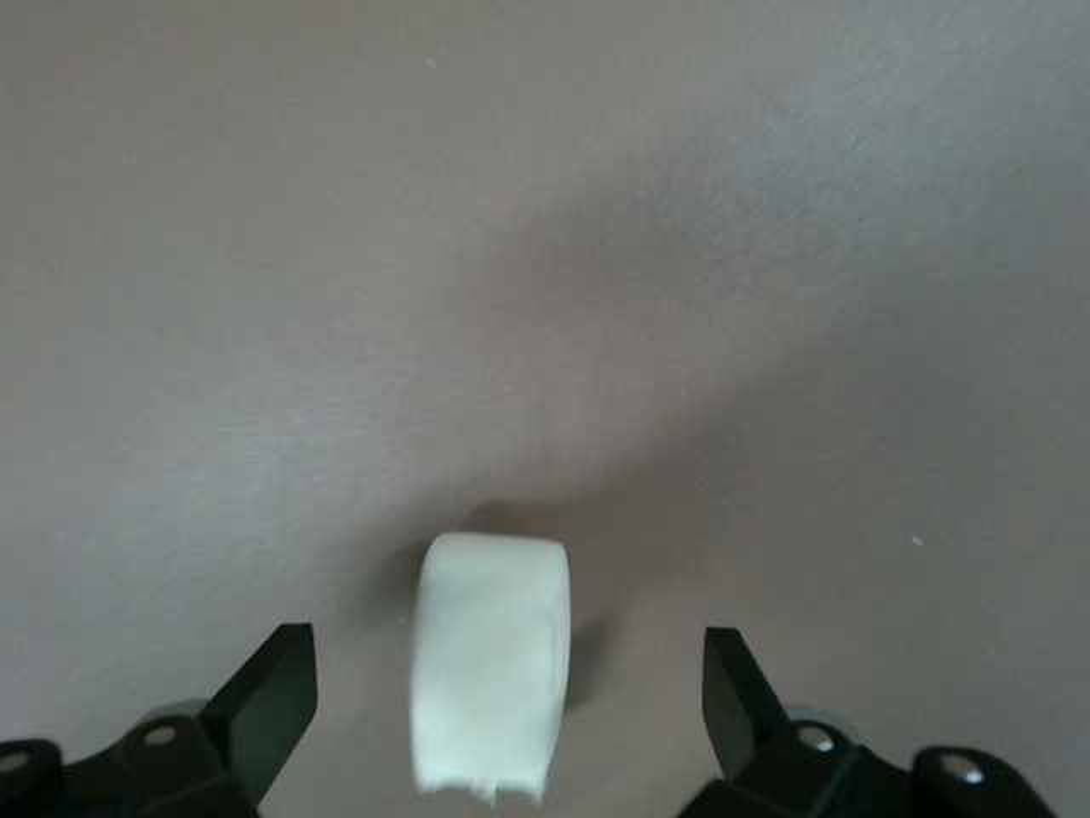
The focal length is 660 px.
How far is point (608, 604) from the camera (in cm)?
19.0
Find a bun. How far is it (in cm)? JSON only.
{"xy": [491, 665], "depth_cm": 15.3}
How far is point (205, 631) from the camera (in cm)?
18.8
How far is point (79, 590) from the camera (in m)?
0.186
